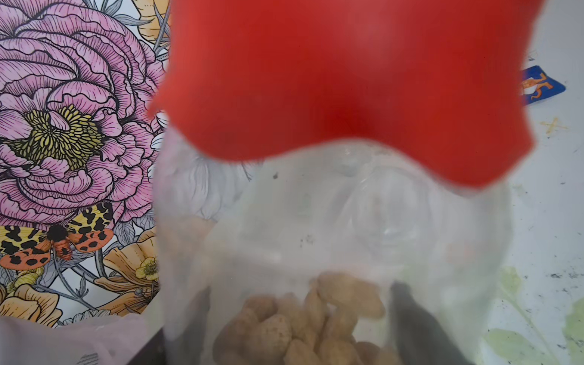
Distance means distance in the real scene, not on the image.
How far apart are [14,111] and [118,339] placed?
32.9 cm

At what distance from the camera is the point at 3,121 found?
0.34 meters

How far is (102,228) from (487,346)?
0.56 metres

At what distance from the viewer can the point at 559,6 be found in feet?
1.23

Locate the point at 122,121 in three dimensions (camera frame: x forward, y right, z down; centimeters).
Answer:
(40.9, -27.1, -9.2)

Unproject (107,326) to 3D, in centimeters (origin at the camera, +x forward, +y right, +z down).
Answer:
(22.7, -15.7, 11.5)

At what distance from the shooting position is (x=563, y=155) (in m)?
0.28

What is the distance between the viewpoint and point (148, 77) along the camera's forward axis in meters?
0.41

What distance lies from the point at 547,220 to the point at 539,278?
0.203 feet

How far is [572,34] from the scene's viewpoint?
0.34 m

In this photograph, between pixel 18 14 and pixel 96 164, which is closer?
pixel 18 14

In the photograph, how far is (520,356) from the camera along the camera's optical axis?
23.4 centimetres

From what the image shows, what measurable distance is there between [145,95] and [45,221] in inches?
9.20

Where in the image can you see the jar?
(299, 225)

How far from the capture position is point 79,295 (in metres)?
0.47

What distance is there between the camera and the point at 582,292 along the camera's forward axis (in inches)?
9.06

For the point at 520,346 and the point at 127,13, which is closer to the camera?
the point at 520,346

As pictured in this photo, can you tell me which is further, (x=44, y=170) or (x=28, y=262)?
(x=28, y=262)
